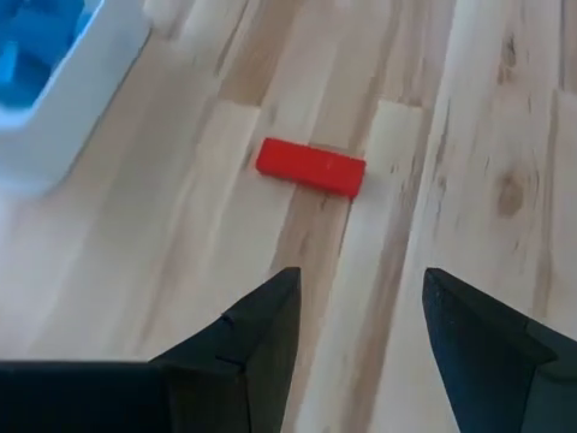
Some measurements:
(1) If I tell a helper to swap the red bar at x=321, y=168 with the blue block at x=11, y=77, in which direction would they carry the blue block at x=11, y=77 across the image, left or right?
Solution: right
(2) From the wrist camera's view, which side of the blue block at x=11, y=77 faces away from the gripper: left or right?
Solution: left
